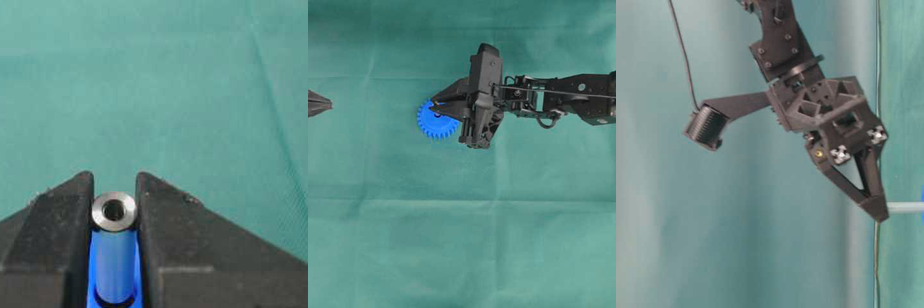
Identify whichever of the surface at (175, 248) and the surface at (137, 102) lies farther from the camera.
A) the surface at (137, 102)
B) the surface at (175, 248)
A
In terms of distance to the camera, which is greater: the surface at (287, 218) or the surface at (159, 67)?
A) the surface at (159, 67)
B) the surface at (287, 218)
A
Estimate the real-world distance between the surface at (229, 195) and the surface at (287, 218). Give it in m.
0.025 metres
From this vantage point, how far off is the surface at (229, 195)?
A) 0.274 metres
B) 0.143 metres
A
What is the distance between the camera and the surface at (89, 6)?
A) 0.329 metres
B) 0.497 metres
A
